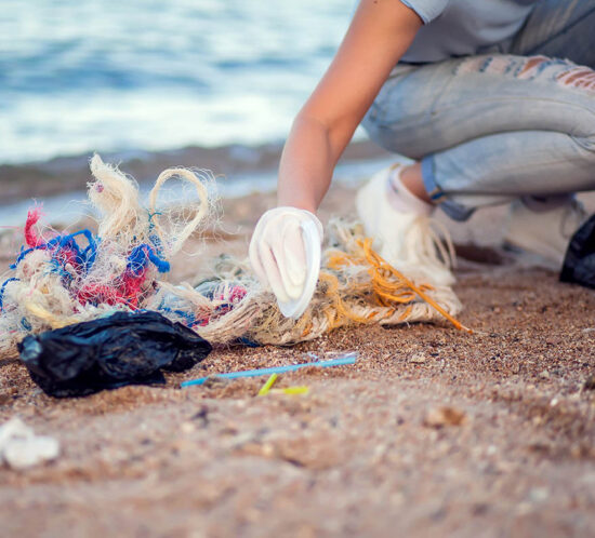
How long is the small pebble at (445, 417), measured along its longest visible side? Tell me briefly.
Along its longest axis, the small pebble at (445, 417) measures 4.1 centimeters.
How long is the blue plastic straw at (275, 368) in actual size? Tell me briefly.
Measured along its longest side, the blue plastic straw at (275, 368) is about 20.5 centimeters.
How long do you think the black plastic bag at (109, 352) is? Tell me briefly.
Measured along its longest side, the black plastic bag at (109, 352) is about 19.2 centimeters.
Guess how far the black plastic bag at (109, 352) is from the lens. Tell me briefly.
The camera is separated from the black plastic bag at (109, 352) by 100.4 centimeters.
